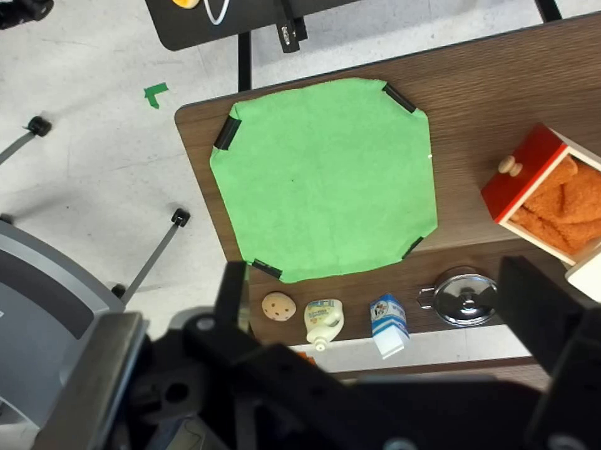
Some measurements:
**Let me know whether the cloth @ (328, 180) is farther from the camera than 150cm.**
no

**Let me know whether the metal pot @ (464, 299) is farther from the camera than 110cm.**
no

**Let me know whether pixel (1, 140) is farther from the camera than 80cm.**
yes

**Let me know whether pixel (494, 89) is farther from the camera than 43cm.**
yes

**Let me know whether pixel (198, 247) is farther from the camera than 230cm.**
no

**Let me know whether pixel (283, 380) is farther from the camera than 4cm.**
yes

